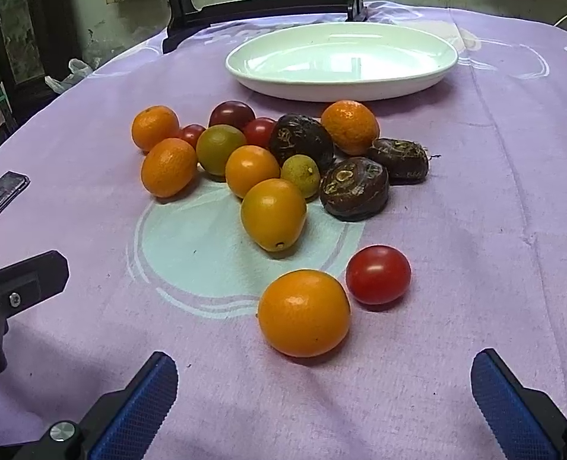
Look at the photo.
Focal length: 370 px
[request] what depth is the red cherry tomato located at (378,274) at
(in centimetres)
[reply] It's 16.0 centimetres away.
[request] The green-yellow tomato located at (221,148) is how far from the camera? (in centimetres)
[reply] It's roughly 25.4 centimetres from the lens.
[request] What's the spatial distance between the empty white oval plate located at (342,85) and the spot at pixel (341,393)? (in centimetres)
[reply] They're about 23.7 centimetres apart.
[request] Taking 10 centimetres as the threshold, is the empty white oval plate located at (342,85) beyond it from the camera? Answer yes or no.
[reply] Yes.
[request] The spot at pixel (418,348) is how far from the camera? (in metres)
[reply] The camera is 0.150 metres from the spot at pixel (418,348).
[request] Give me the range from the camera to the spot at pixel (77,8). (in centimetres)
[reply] Somewhere near 130.4 centimetres.
